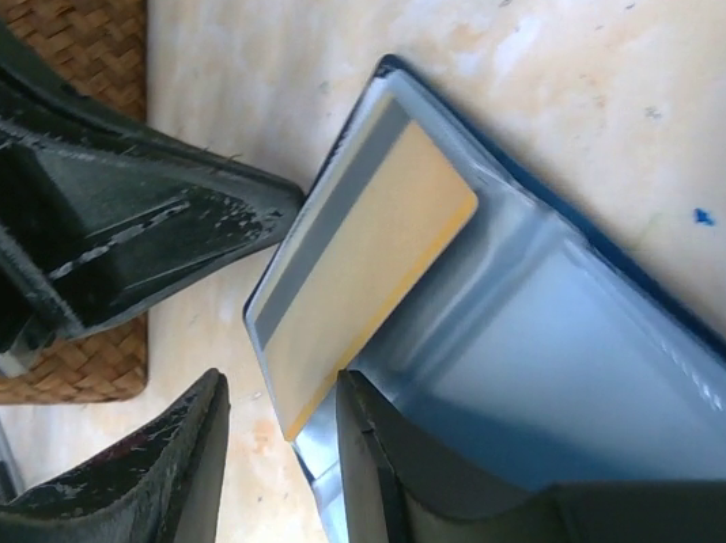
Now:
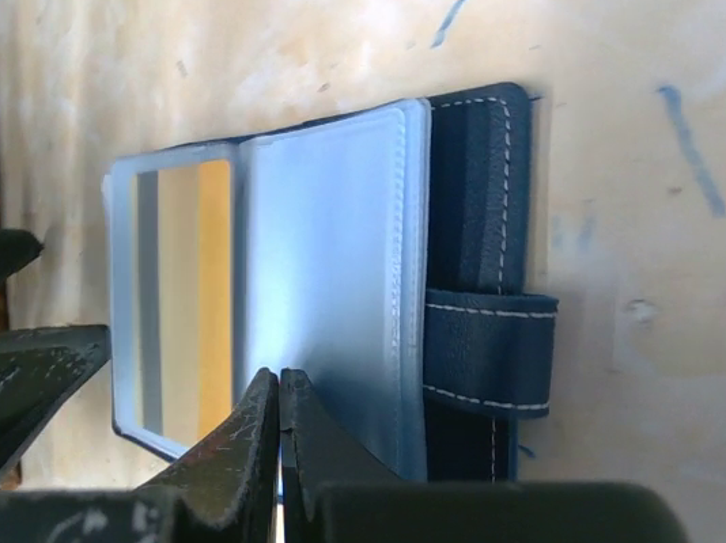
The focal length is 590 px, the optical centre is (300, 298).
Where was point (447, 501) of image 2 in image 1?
on the gripper
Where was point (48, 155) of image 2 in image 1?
[194, 81]
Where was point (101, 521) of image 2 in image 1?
on the gripper
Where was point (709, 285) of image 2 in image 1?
out of view
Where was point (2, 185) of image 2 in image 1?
[145, 111]
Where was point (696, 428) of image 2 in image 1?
out of view
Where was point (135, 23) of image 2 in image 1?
out of view
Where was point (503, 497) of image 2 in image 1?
on the gripper
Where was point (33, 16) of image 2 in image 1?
out of view
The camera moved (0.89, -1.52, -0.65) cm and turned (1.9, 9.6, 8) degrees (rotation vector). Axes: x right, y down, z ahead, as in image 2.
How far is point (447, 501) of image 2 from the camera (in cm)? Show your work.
Match in image 1: it moves with the camera, so can't triangulate
Depth by eye ≈ 3.3 cm
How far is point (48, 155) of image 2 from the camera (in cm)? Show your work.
Match in image 1: (194, 81)
Lens distortion: small
With the camera's turn undone = (194, 81) rotated by (-1.9, -9.6, -8) degrees = (60, 117)
Parallax in y = 117 - 155 = -38 px
Pixels from centre = 117 - 298 = -181 px
Depth = (focal length · move down - pixels from centre · move ahead) / parallax = (590 · (-1.52) - (-181) · (-0.65)) / (-38) = (-896.8 - 117.65) / (-38) = -1014.45 / (-38) = 26.7 cm
